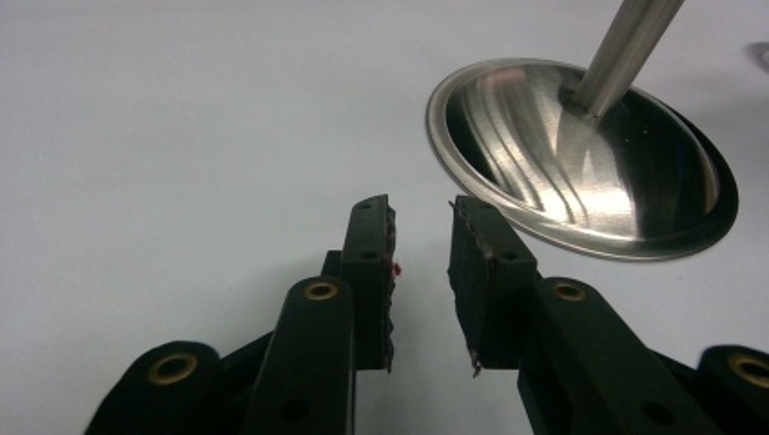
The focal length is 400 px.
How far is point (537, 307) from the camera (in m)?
0.068
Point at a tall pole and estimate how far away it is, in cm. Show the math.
Pixel: (626, 46)
Opposite edges: (604, 37), (643, 63)
Size in pixels = √((643 − 604)² + (63 − 37)²) = 47 px
True size ≈ 1.9 cm
Distance from the camera = focal length × true size / size in pixels = 400 × 1.9 / 47 = 16.2 cm
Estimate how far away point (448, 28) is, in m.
0.264
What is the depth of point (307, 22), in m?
0.250
